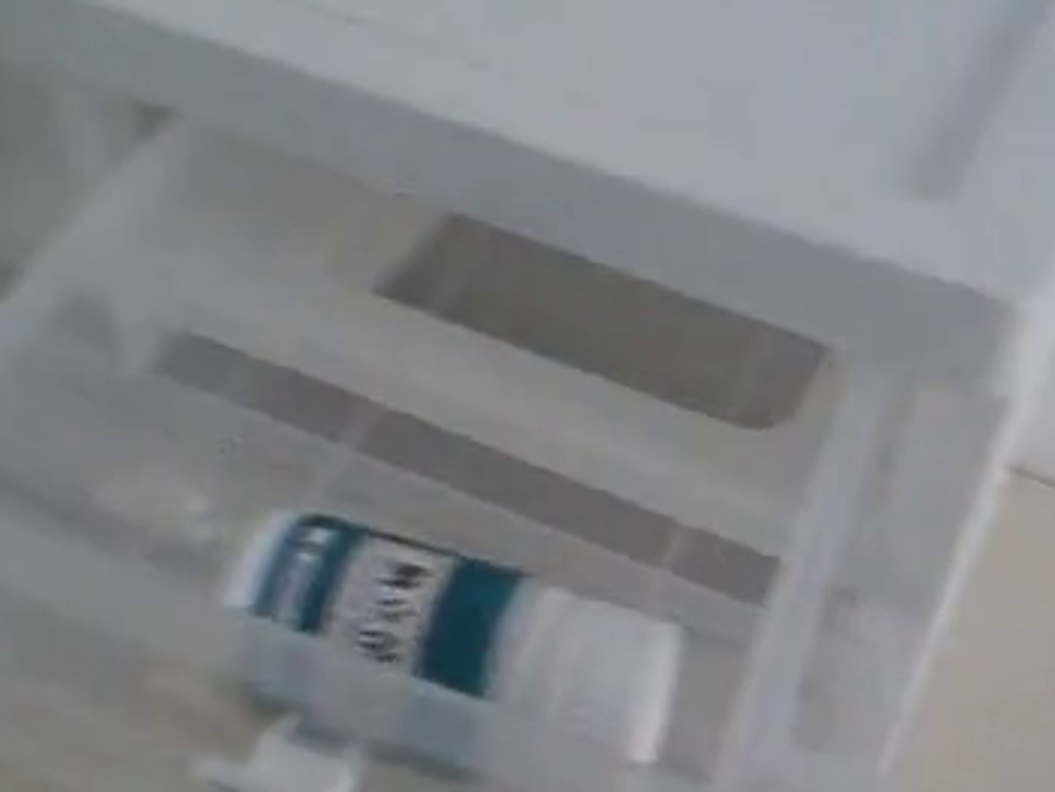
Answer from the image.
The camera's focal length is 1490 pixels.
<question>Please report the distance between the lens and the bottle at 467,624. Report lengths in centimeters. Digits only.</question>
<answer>23.3</answer>
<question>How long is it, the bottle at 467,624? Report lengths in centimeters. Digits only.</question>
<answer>7.5</answer>
